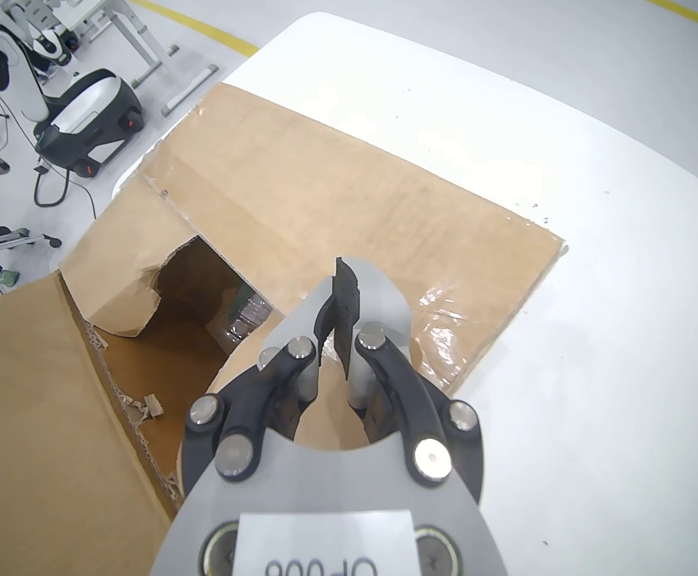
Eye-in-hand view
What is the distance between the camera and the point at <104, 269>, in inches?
~8 in.

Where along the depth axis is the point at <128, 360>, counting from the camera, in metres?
~0.22 m.

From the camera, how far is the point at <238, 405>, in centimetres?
~7 cm.

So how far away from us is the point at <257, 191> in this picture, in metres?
~0.18 m.

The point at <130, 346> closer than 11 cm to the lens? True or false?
False.

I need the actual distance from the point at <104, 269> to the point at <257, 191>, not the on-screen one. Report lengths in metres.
~0.14 m.

